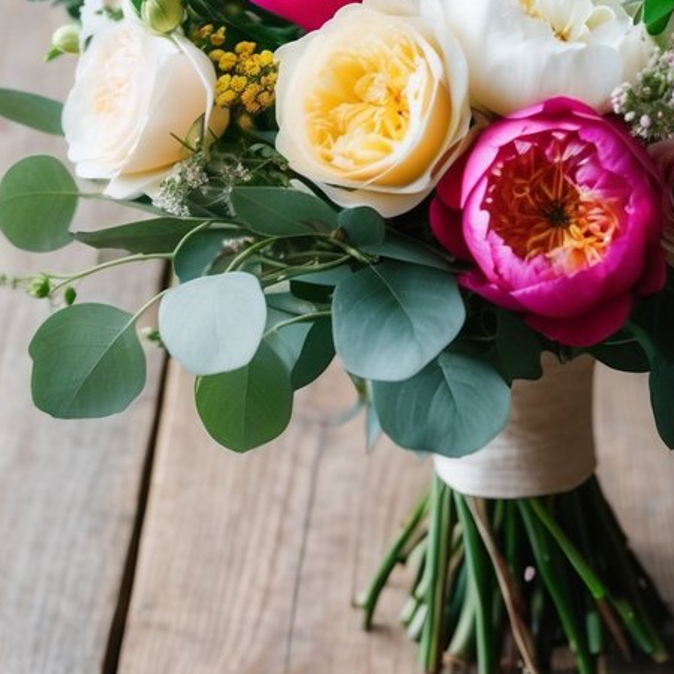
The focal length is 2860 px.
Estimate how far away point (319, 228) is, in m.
0.910
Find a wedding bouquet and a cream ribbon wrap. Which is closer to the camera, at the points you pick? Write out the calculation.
Wedding bouquet: at (526, 144), depth ≈ 87.3 cm
Cream ribbon wrap: at (535, 439), depth ≈ 104.0 cm
Comparison: 87.3 < 104.0
Closer: wedding bouquet
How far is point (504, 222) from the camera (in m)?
0.875
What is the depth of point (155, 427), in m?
1.197
